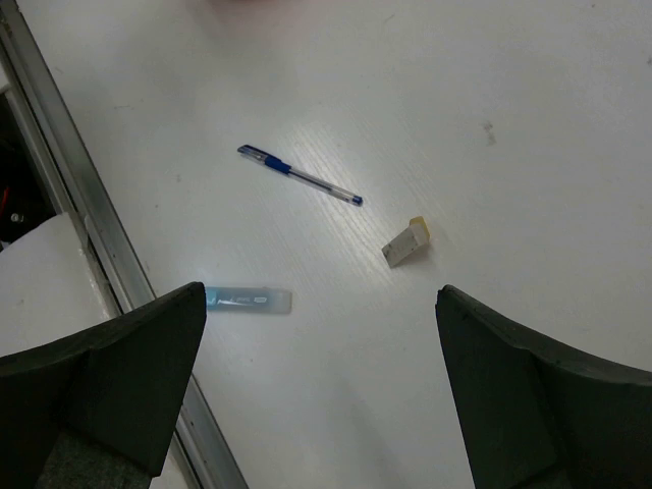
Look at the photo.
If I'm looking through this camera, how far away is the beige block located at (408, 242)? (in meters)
Estimated at 0.354 meters.

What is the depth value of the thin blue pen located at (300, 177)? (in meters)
The camera is 0.426 meters from the thin blue pen located at (300, 177).

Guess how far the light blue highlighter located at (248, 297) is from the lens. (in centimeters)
Roughly 40.1 centimeters from the viewpoint.

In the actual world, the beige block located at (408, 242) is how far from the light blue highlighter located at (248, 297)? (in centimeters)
I'd say 16.8 centimeters.

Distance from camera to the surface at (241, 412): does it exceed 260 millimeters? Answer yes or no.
yes

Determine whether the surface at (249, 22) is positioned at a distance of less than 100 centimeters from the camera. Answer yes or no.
yes

